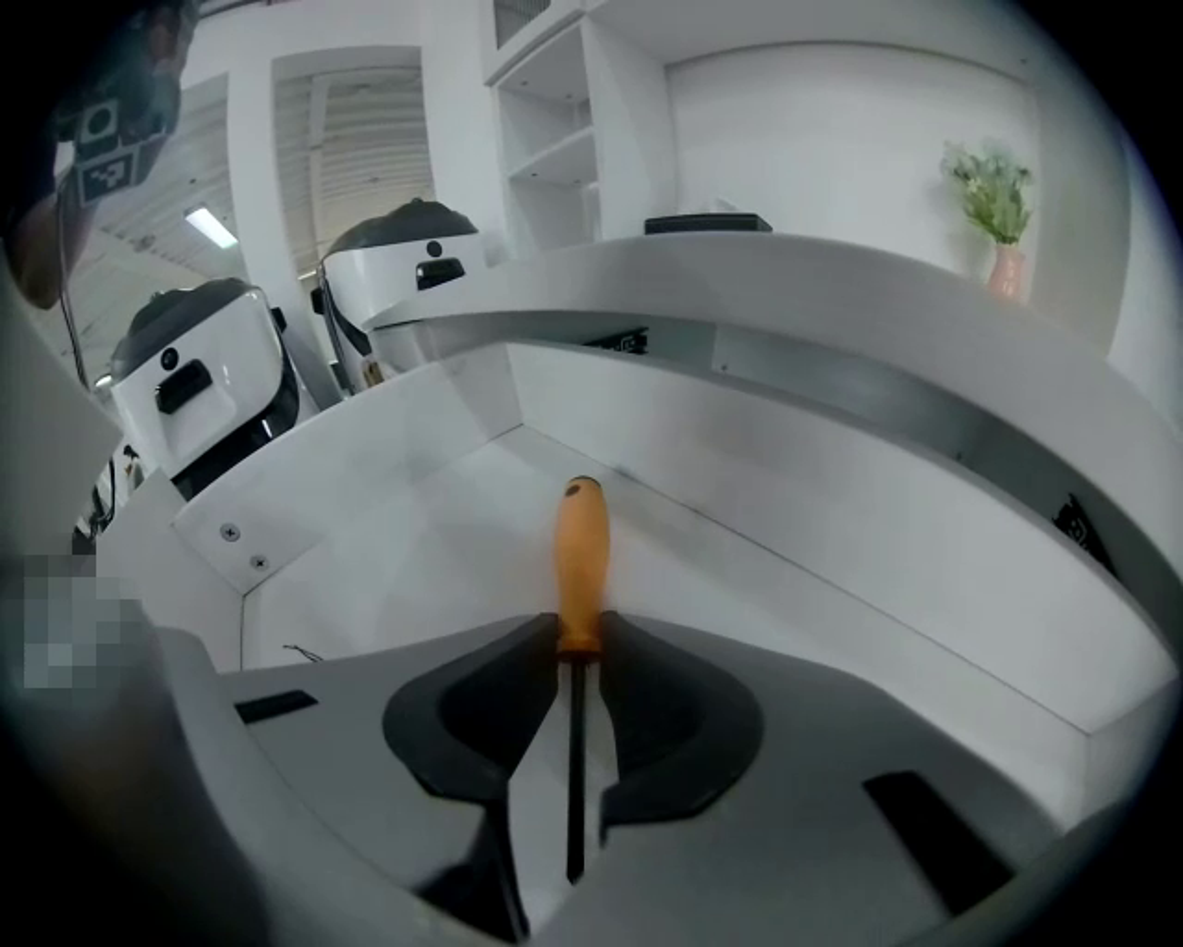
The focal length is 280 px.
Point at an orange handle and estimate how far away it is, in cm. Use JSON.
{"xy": [581, 531], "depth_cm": 13.2}
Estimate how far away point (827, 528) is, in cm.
10.3
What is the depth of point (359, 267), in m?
0.548
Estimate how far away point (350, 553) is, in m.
0.147
